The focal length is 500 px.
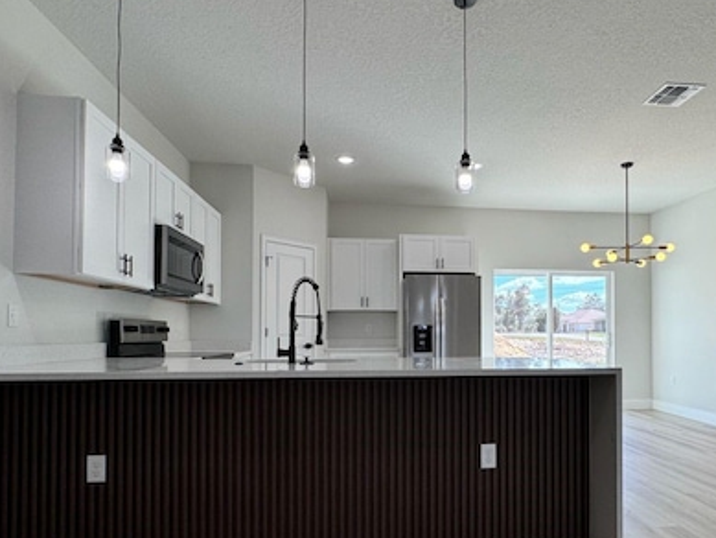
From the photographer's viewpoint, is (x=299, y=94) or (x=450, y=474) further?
(x=299, y=94)

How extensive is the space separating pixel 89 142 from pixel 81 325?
112 cm

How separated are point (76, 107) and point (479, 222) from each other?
4883 millimetres

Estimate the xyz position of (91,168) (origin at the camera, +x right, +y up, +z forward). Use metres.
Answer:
(-1.28, 0.47, 2.73)

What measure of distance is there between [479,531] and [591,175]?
4074 mm

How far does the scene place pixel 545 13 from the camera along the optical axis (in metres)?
2.65

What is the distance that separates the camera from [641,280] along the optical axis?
6.58 m

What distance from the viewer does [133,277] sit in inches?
124

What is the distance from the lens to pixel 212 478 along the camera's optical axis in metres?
2.32

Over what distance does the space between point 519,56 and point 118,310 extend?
122 inches

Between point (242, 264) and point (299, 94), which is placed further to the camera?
point (242, 264)

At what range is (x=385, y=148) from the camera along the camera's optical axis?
15.1 ft

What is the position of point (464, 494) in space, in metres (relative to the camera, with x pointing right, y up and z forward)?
(0.53, -1.12, 2.33)

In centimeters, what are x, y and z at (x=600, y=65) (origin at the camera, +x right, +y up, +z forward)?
(151, 123, 308)

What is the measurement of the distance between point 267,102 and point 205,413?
7.67ft

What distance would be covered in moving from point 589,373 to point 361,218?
4549 mm

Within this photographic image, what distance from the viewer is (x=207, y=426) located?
7.68ft

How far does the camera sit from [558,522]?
90.9 inches

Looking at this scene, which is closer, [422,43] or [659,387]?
[422,43]

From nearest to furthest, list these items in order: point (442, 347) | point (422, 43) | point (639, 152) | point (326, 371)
point (326, 371)
point (422, 43)
point (639, 152)
point (442, 347)

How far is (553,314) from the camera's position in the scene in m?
6.55

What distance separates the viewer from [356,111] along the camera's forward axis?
12.8 ft

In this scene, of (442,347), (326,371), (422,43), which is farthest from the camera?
(442,347)
